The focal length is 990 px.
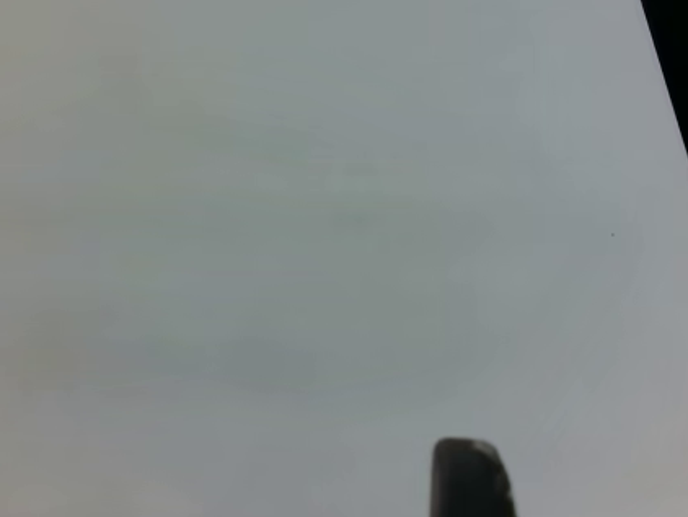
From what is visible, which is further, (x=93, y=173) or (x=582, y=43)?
(x=582, y=43)

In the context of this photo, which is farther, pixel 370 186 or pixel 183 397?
pixel 370 186

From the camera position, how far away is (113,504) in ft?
1.487

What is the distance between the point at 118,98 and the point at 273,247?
0.426ft

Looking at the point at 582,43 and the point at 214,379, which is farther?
the point at 582,43

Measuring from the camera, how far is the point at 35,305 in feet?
1.625

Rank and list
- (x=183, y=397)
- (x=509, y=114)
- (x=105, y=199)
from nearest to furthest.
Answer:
1. (x=183, y=397)
2. (x=105, y=199)
3. (x=509, y=114)

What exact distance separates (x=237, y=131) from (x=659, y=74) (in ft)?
0.858

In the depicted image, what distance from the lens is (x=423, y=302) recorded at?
521 mm

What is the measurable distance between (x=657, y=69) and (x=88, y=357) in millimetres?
380

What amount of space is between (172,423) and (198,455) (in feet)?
0.067

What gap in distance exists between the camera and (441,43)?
1.997ft

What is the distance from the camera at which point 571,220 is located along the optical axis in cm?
55.6

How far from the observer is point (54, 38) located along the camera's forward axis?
577mm

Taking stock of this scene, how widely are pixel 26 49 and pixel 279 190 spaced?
6.83 inches

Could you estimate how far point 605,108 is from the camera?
1.960 ft

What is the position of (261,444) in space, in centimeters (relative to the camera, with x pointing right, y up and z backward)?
(-3.9, -8.9, -47.5)

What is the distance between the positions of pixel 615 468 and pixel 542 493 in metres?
0.039

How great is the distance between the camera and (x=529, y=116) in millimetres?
589

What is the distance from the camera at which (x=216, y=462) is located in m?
0.468

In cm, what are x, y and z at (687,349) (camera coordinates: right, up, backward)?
(17.6, -4.7, -52.5)

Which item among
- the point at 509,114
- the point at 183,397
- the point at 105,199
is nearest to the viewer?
the point at 183,397

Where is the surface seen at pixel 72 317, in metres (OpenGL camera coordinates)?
(-0.136, -0.030, -0.495)
